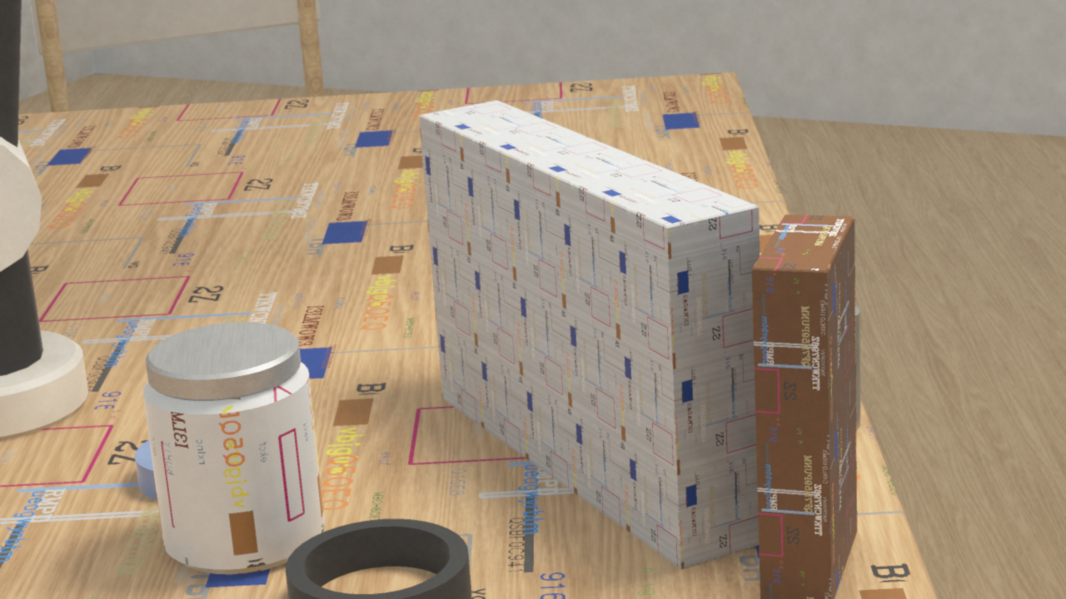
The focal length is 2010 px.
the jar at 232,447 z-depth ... 1.054 m
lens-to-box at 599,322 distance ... 1.080 m
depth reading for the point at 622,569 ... 1.062 m
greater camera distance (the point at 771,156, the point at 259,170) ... The point at 771,156
